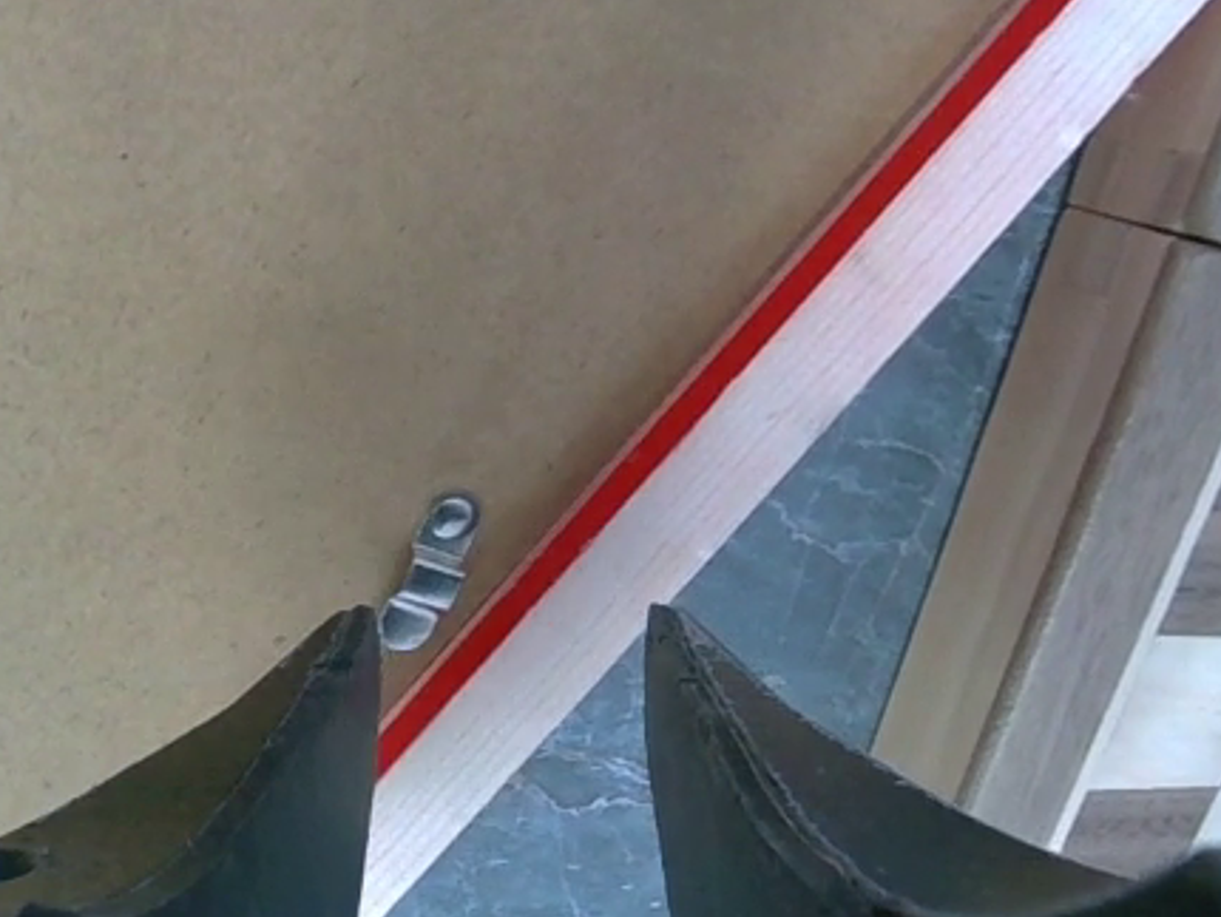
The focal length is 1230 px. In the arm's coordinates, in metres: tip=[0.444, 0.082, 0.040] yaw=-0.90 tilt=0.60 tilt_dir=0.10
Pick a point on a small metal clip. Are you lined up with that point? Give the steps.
Small metal clip: at (447, 535)
Spot straight below the gripper: (463, 567)
Gap right in the image ≈ -0.002 m
Gap up in the image ≈ 0.005 m
Image right, in the arm's axes = (cos(yaw), sin(yaw)) = (cos(-0.90), sin(-0.90)) = (0.622, -0.783)
Image up, in the arm's axes = (-sin(yaw), cos(yaw)) = (0.783, 0.622)
Move = gap right × image right + gap up × image up = -0.002 × (0.622, -0.783) + 0.005 × (0.783, 0.622) = (0.003, 0.005) m
Goal = tip + move = (0.444, 0.082) + (0.003, 0.005) = (0.447, 0.087) m
Length of the move = √(0.003² + 0.005²) = 0.006 m
Lined up (within 0.02 m)? 0.006 < 0.02, so yes
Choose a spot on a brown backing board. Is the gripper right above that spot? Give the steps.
Brown backing board: at (9, 202)
Spot straight below the gripper: (463, 567)
Gap right in the image ≈ -0.049 m
Gap up in the image ≈ 0.052 m
Image right, in the arm's axes = (cos(yaw), sin(yaw)) = (cos(-0.90), sin(-0.90)) = (0.622, -0.783)
Image up, in the arm's axes = (-sin(yaw), cos(yaw)) = (0.783, 0.622)
Move = gap right × image right + gap up × image up = -0.049 × (0.622, -0.783) + 0.052 × (0.783, 0.622) = (0.010, 0.071) m
Goal = tip + move = (0.444, 0.082) + (0.010, 0.071) = (0.454, 0.153) m
Length of the move = √(0.010² + 0.071²) = 0.072 m
Lined up (within 0.02 m)? 0.072 ≥ 0.02, so no
